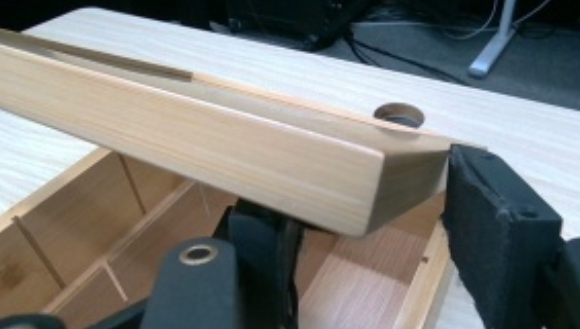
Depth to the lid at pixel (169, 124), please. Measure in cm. approx. 8.2 cm
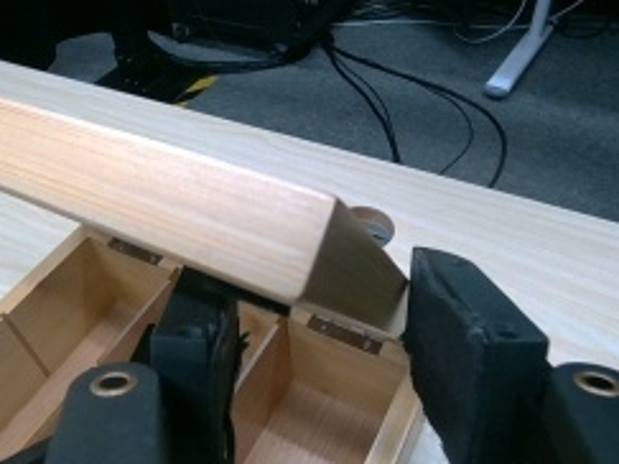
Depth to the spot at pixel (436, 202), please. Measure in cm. approx. 44.8 cm
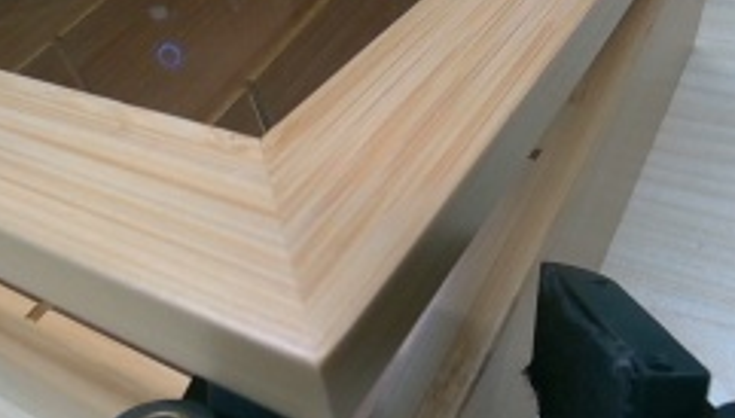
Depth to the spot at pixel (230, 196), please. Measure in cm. approx. 7.4 cm
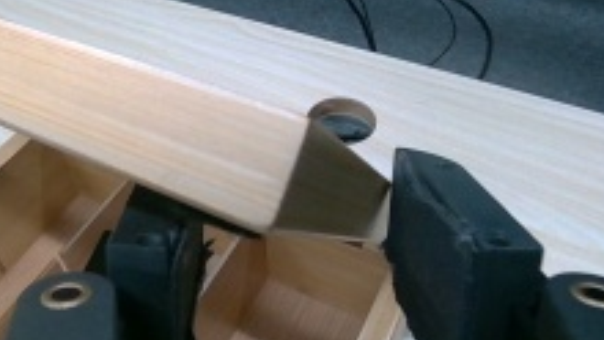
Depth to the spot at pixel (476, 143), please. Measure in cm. approx. 41.8 cm
